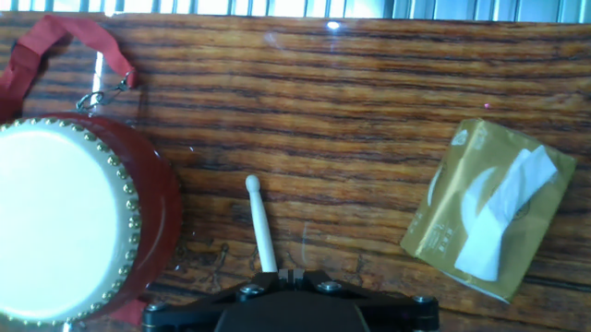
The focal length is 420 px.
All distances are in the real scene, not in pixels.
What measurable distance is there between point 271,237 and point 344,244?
0.244 feet

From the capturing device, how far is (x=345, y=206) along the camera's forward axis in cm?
41.8

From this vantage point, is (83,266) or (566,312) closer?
(83,266)

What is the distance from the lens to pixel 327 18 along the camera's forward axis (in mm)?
420

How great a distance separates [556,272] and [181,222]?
365mm

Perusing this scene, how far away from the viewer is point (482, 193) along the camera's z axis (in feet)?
1.142

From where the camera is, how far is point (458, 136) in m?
0.378

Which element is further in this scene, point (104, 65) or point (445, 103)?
point (104, 65)

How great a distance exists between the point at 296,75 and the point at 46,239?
26.3 cm

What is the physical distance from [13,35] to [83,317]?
320 mm

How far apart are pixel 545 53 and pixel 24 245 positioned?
0.484 metres

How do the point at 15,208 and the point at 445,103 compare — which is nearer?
the point at 15,208

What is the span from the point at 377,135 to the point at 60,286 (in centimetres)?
30.4

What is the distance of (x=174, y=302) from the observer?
434 millimetres

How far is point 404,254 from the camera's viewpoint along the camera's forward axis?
413 mm

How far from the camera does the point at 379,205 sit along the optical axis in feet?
1.362

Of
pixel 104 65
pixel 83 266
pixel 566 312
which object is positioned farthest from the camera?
pixel 104 65

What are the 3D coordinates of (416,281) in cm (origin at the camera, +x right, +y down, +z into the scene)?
(11.7, 11.8, 41.2)

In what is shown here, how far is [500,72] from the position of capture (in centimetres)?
40.3

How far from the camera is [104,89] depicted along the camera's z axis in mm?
440

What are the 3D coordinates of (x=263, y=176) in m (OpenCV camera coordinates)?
(-0.036, 0.015, 0.426)

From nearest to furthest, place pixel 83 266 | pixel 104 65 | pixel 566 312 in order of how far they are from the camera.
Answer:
1. pixel 83 266
2. pixel 566 312
3. pixel 104 65

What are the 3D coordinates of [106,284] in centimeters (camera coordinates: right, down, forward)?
(-14.9, 9.5, 32.5)
